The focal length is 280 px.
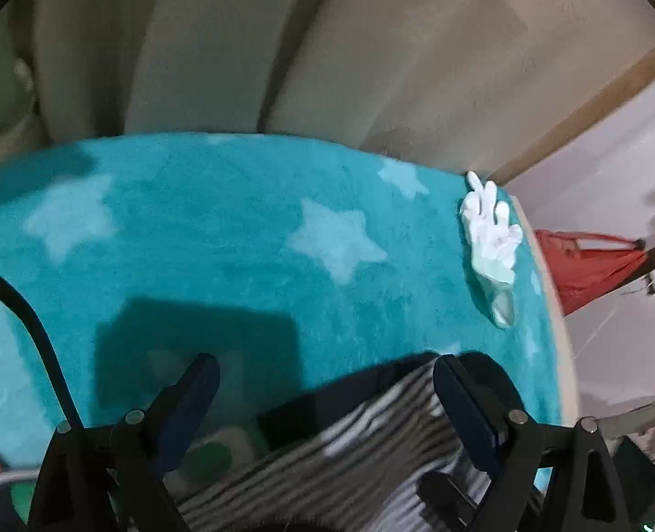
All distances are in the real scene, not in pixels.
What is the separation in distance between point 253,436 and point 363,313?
3.55 inches

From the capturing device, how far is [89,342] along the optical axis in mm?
88

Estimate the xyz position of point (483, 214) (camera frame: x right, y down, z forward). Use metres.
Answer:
(0.167, -0.057, 0.267)

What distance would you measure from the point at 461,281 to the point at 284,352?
0.535ft

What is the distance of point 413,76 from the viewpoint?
17.4cm

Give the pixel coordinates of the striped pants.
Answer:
(339, 464)

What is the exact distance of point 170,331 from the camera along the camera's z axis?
0.110 m

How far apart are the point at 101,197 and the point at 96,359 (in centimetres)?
8.2

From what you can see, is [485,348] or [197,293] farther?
[485,348]

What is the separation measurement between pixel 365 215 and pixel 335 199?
24 mm

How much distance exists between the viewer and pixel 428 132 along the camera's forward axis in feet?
0.806

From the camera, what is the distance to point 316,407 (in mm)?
126

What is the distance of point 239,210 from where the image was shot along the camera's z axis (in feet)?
0.483

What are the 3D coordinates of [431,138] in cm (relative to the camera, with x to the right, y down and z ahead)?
(10.6, -13.2, 25.5)

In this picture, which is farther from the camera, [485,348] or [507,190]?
[507,190]

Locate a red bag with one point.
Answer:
[581, 263]

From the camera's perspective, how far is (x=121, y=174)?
0.120 metres

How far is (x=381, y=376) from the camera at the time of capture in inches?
5.89
